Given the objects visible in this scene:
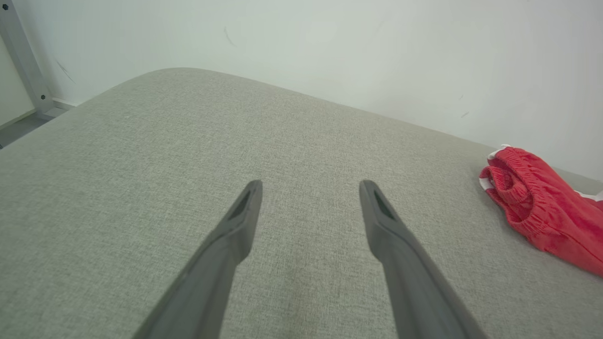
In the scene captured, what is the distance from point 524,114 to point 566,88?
0.302 ft

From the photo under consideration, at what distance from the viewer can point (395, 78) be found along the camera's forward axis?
0.519 m

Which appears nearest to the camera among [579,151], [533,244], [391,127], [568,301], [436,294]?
[436,294]

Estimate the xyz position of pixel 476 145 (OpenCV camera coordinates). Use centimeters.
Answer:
(28.9, -3.9, 38.9)

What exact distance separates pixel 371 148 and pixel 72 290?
0.922ft

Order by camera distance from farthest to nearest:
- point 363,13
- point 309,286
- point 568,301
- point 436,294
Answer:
1. point 363,13
2. point 568,301
3. point 309,286
4. point 436,294

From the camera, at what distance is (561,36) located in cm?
42.4

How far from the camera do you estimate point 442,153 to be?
322mm

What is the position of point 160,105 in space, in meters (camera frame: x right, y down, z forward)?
(-0.167, -0.076, 0.290)

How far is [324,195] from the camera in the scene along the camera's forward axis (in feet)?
0.714

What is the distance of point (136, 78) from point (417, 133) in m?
0.434

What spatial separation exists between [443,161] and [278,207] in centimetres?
23.0

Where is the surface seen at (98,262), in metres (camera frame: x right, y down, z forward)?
(-0.125, 0.058, 0.151)

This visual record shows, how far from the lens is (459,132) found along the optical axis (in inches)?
22.56

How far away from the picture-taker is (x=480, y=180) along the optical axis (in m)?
0.283

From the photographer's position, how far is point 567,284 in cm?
19.7

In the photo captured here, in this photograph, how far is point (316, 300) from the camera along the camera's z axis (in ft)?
0.511

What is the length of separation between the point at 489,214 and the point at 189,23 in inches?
24.50

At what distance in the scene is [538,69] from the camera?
46.6 centimetres

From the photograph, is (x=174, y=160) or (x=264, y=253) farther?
(x=174, y=160)

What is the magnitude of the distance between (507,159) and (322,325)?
0.843 feet

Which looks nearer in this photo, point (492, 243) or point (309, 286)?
point (309, 286)

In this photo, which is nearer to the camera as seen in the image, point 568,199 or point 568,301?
point 568,301
